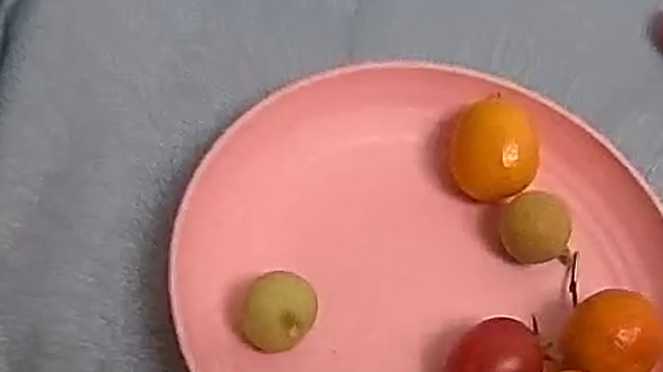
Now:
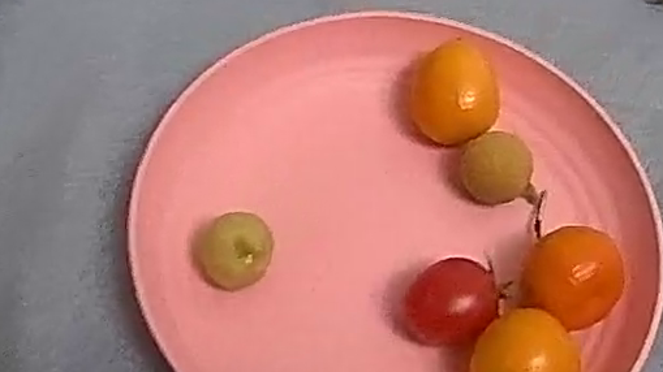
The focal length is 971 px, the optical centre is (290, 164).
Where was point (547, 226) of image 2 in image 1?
[584, 289]
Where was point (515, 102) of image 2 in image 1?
[549, 161]
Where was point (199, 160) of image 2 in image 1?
[235, 206]
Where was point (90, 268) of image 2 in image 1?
[120, 314]
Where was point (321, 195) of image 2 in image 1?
[357, 248]
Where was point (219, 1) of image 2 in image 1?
[249, 41]
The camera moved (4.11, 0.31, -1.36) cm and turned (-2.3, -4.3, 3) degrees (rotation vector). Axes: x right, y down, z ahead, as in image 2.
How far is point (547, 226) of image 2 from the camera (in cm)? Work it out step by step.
Same point in image 1: (584, 289)
Lens distortion: too large to triangulate
Estimated depth ~ 36.6 cm
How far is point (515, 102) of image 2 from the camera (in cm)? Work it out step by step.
Same point in image 1: (549, 161)
Lens distortion: small
Without the rotation = (549, 161) rotated by (2.3, 4.3, -3) degrees = (628, 106)
Disparity in x = 628 - 515 = 113 px
Pixels from centre = 628 - 290 = 338 px
Depth = (focal length * move right - pixels from centre * move ahead) / disparity = (971 * 4.11 - 338 * (-1.36)) / 113 = (3990.81 - (-459.68)) / 113 = 4450.49 / 113 = 39.4 cm
